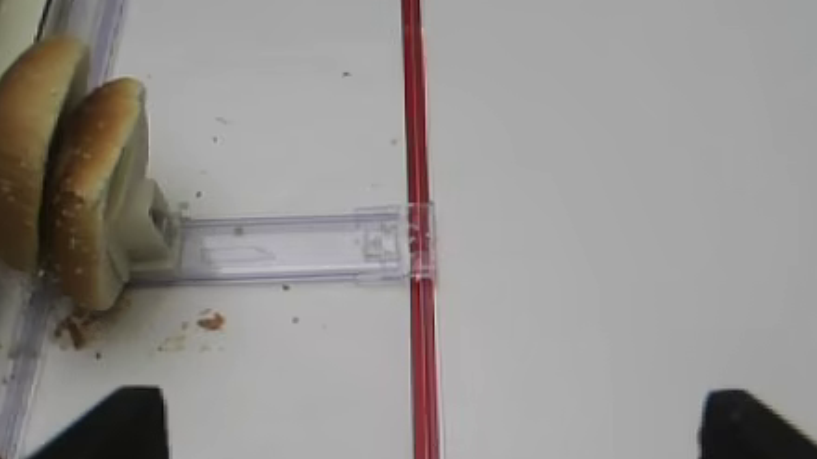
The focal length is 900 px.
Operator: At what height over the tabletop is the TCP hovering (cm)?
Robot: 22.6 cm
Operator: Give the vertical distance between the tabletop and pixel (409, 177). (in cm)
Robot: 0.0 cm
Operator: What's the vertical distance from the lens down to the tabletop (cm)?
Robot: 34.3 cm
